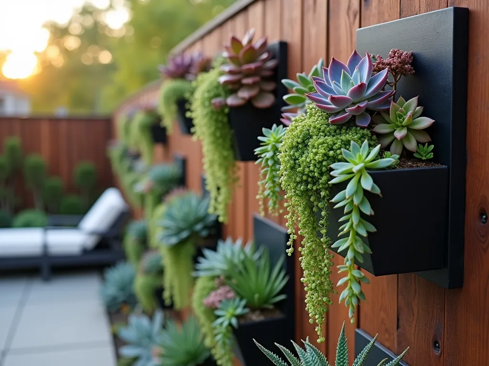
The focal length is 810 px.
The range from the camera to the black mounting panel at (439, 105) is 96.2 cm.
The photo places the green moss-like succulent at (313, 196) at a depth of 94.8 cm.
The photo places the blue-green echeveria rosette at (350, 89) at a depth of 93.8 cm.
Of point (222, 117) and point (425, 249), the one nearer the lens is point (425, 249).
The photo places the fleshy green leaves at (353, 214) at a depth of 89.5 cm.
